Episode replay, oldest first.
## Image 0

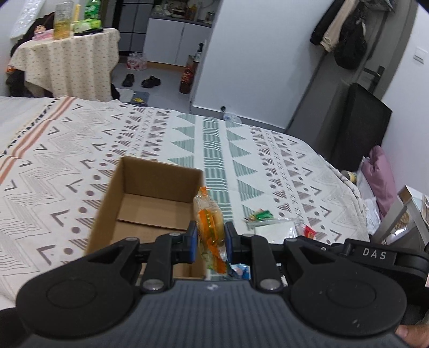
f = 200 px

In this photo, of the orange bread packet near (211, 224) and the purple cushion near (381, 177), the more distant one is the purple cushion.
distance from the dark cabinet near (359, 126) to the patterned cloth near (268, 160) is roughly 20 inches
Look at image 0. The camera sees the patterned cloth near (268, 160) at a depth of 24 inches.
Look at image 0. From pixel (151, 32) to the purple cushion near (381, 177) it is 111 inches.
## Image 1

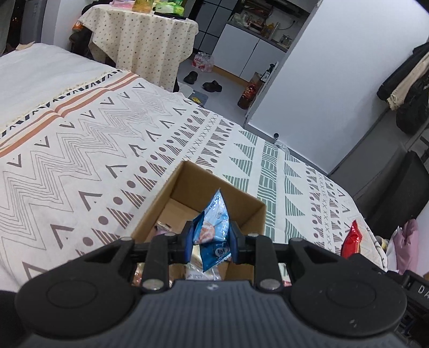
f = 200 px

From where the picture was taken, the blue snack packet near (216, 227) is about 5 inches away.
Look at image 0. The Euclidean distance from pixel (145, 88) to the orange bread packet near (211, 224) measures 81 inches.
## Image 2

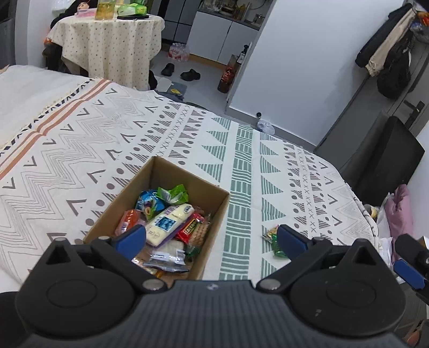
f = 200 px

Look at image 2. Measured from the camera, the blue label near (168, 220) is 13 inches away.
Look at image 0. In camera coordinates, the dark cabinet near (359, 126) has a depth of 27 inches.
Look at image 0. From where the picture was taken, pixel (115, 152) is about 19 inches away.
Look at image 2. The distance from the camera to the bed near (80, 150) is 16 inches.
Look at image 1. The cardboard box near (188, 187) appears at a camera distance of 13 inches.
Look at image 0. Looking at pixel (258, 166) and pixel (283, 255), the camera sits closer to pixel (283, 255).
